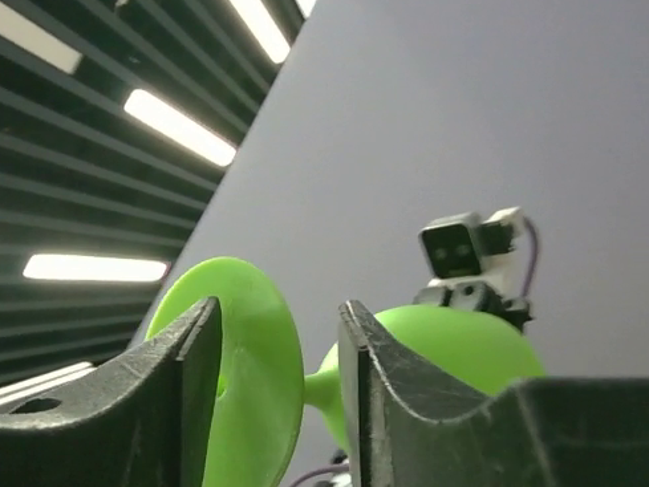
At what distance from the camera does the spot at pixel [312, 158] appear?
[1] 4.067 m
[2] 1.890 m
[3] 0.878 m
3
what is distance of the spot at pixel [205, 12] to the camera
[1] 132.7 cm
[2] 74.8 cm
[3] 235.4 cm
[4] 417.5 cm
3
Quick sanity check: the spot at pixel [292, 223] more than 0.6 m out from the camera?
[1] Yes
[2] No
1
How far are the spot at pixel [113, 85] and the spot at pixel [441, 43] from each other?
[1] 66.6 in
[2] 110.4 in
1
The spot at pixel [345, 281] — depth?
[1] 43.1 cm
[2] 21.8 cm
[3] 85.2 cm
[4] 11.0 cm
3
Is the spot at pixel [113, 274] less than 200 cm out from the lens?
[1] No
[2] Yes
1
